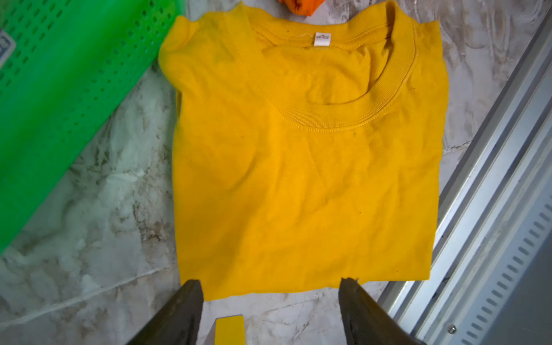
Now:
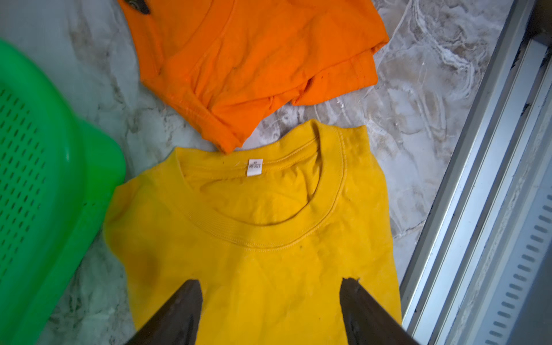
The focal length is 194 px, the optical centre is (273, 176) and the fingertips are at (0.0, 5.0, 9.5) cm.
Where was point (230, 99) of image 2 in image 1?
out of view
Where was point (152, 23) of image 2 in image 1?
out of view
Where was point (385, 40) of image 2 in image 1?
out of view
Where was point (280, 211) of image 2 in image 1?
[339, 93]
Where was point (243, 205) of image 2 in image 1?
[301, 80]
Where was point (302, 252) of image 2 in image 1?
[355, 139]
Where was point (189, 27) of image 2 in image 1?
out of view
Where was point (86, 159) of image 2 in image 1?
out of view
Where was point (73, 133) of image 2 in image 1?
out of view
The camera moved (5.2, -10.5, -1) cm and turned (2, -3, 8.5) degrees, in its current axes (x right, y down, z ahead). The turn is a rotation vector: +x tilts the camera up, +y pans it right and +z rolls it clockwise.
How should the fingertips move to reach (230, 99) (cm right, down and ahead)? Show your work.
In image 1: out of view, so can't triangulate
Depth ≈ 16.2 cm
Right of the camera ≈ -3.6 cm
Down from the camera ≈ -6.1 cm
Offset = (right, down, depth) - fingertips = (-3.6, -6.1, 16.2) - (0.0, 5.0, 9.5) = (-3.6, -11.1, 6.7) cm
Is that point where the fingertips would close? no
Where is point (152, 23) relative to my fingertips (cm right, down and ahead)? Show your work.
In image 1: out of view, so can't triangulate
Depth ≈ 16.9 cm
Right of the camera ≈ -10.6 cm
Down from the camera ≈ -12.6 cm
Offset = (right, down, depth) - fingertips = (-10.6, -12.6, 16.9) - (0.0, 5.0, 9.5) = (-10.6, -17.6, 7.4) cm
Is that point where the fingertips would close? no
